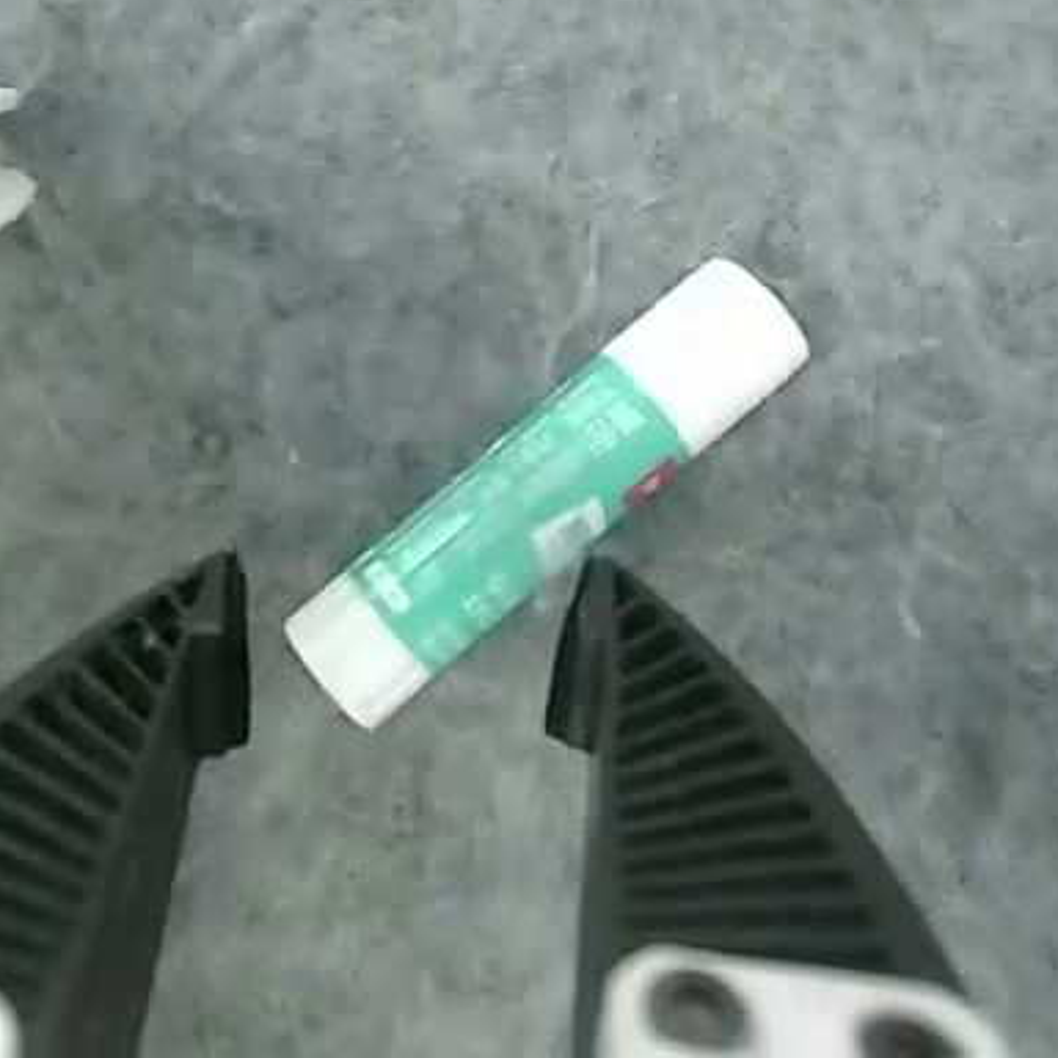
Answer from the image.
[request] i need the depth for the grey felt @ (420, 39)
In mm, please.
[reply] I'd estimate 212 millimetres.
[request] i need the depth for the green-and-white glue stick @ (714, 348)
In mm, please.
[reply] I'd estimate 169 millimetres.
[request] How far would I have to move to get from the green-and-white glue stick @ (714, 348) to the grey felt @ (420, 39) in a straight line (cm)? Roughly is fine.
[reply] Roughly 8 centimetres.
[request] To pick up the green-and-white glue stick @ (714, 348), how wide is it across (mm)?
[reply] Just about 18 millimetres.
